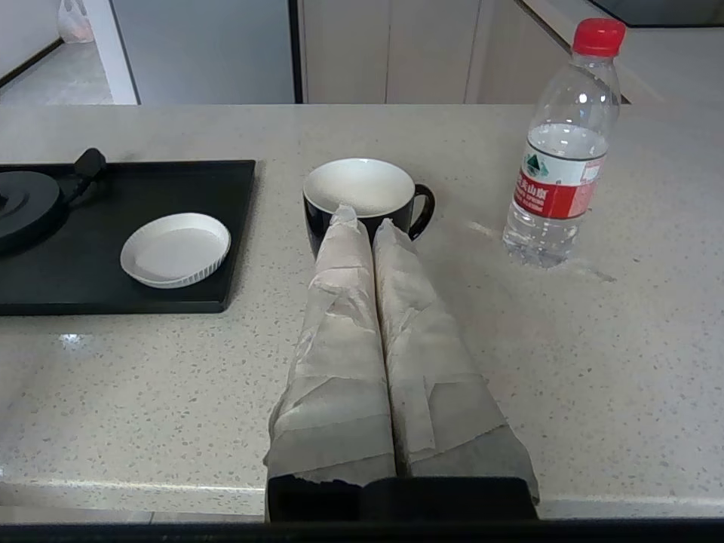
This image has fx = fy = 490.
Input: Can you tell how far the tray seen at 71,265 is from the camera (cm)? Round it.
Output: Depth: 44cm.
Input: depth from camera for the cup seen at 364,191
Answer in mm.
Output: I'd estimate 424mm.
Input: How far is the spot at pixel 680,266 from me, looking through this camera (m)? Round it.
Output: I'd say 0.47m.
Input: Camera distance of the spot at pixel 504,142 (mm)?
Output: Somewhere near 632mm.
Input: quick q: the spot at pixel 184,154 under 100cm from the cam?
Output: Yes
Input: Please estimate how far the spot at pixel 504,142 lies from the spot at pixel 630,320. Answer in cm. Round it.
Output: That's roughly 30cm.
